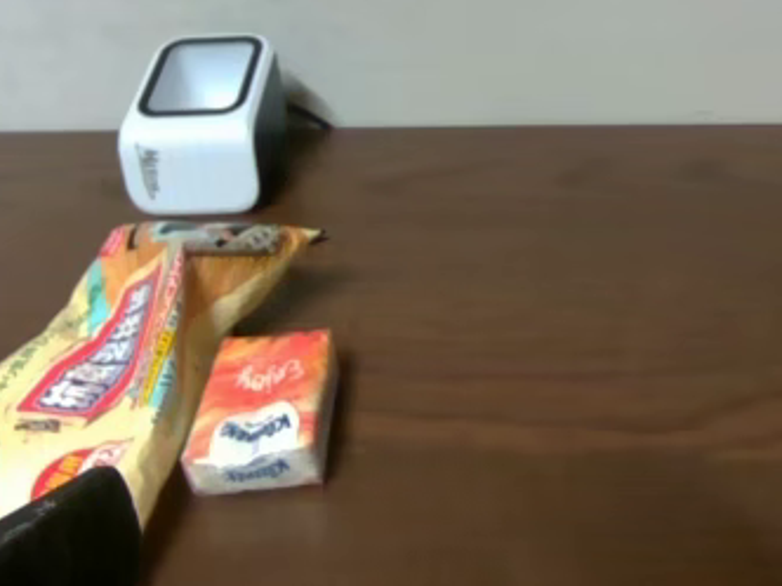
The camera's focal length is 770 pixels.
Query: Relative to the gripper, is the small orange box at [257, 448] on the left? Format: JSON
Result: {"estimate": true}
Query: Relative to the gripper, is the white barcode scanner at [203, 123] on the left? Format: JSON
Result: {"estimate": true}
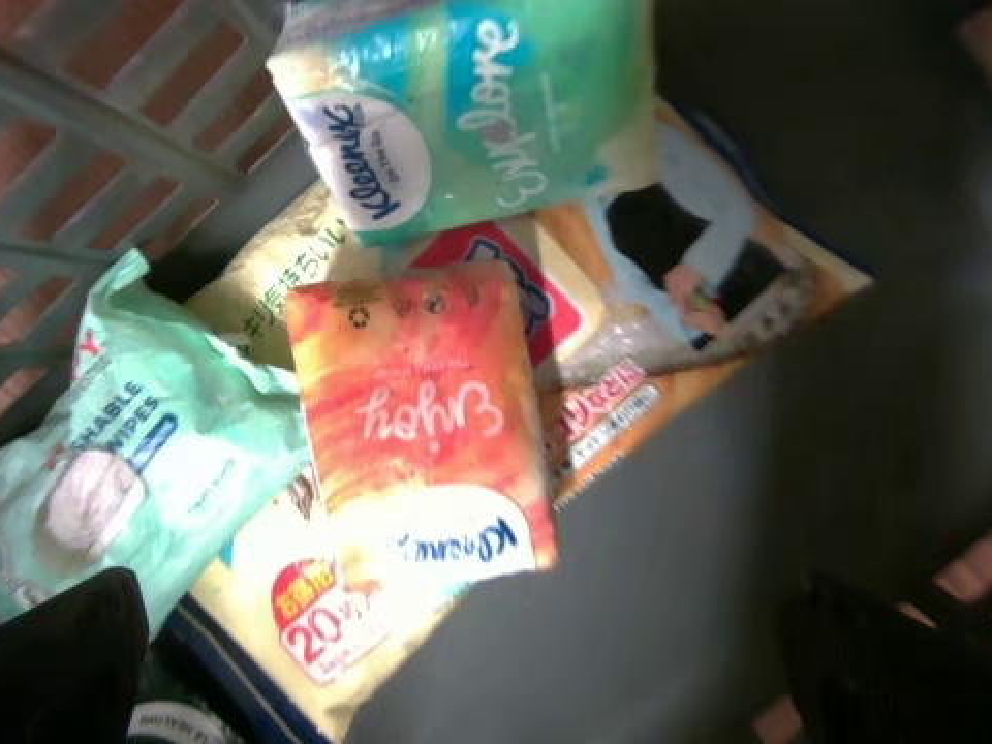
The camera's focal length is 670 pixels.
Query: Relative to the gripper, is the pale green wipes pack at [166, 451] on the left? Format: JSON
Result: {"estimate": true}
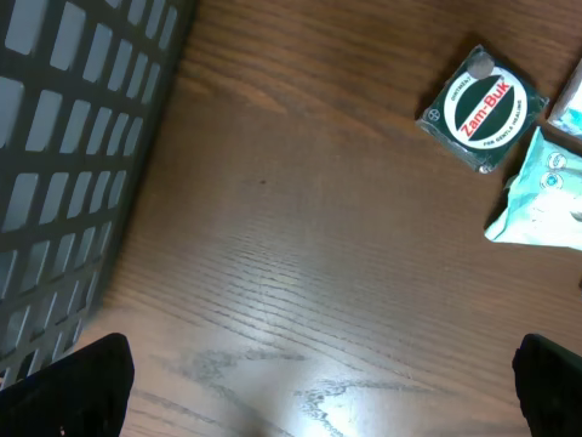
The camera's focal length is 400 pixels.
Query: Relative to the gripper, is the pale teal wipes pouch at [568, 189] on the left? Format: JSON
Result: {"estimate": false}
